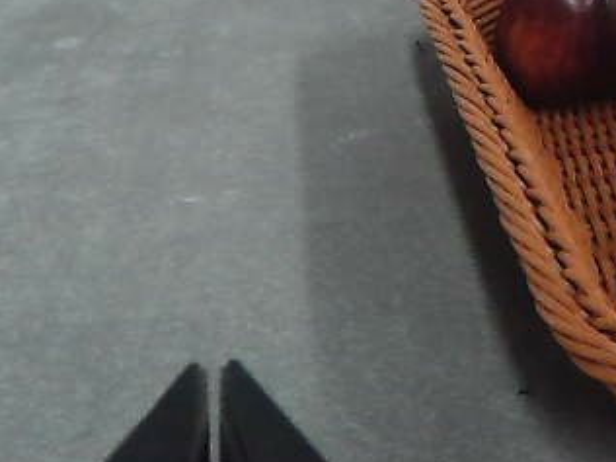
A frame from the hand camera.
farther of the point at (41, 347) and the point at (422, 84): the point at (422, 84)
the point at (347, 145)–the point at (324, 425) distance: 161 millimetres
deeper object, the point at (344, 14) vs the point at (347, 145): the point at (344, 14)
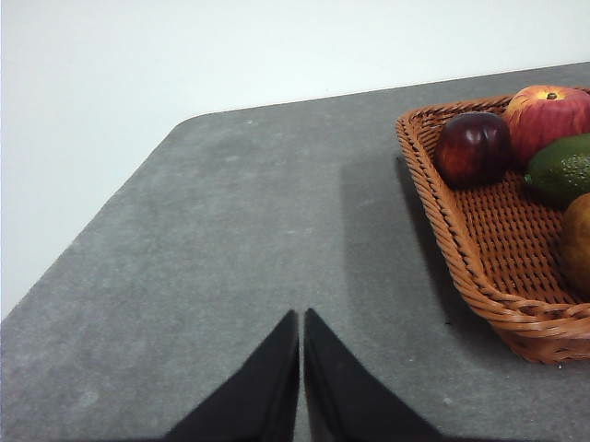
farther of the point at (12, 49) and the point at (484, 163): the point at (12, 49)
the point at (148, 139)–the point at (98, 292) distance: 476 millimetres
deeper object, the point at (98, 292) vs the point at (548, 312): the point at (98, 292)
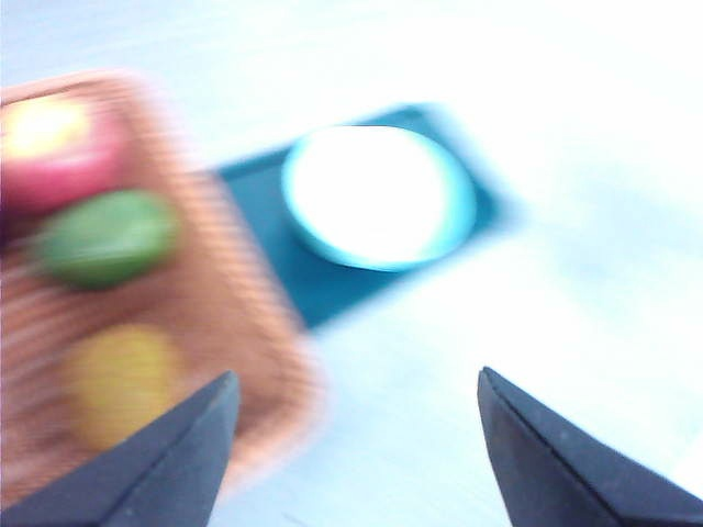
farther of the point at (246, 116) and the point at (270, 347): the point at (246, 116)
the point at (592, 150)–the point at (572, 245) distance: 140 millimetres
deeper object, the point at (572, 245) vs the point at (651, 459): the point at (572, 245)
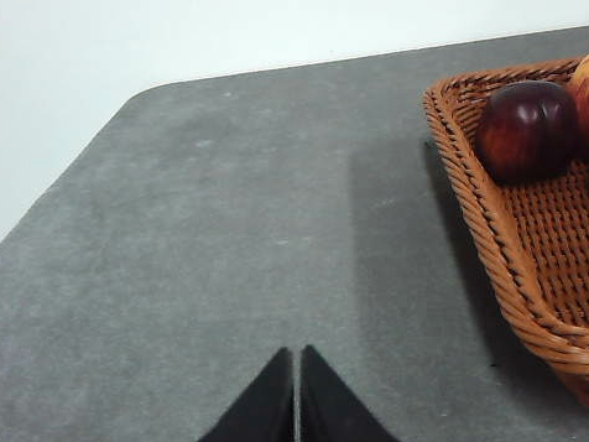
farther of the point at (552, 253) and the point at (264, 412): the point at (552, 253)
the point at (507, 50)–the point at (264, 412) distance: 656 millimetres
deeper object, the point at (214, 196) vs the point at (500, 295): the point at (214, 196)
